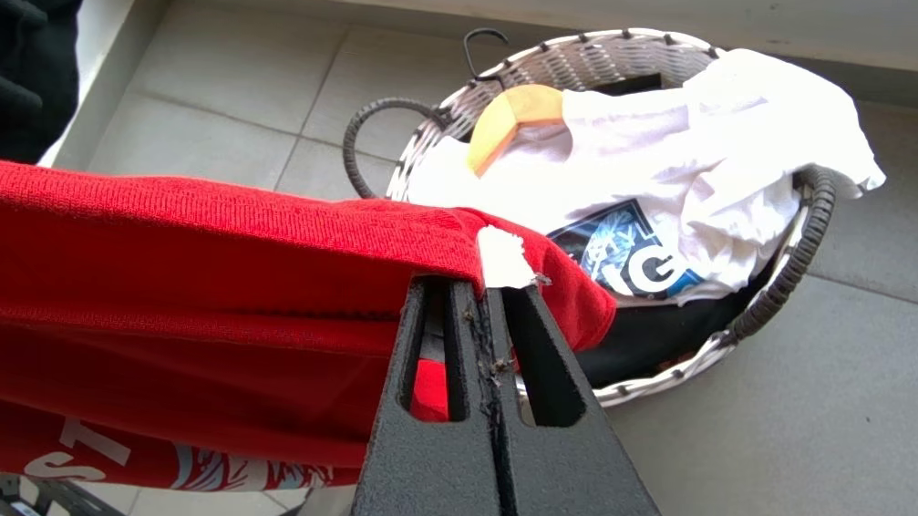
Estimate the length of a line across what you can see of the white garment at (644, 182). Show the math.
Real size ≈ 18.6 cm
Edges: (624, 96), (673, 300)
Size in pixels = sqrt((673 - 624)^2 + (300 - 96)^2) = 210 px
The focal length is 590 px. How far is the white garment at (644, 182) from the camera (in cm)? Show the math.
Distance = focal length * real size / size in pixels = 590 * 18.6 / 210 = 52.3 cm
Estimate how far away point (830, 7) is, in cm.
62.8
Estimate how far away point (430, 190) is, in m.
0.608
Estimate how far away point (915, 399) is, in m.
0.656
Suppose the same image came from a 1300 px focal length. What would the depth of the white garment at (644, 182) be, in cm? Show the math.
Distance = focal length * real size / size in pixels = 1300 * 18.6 / 210 = 115.1 cm
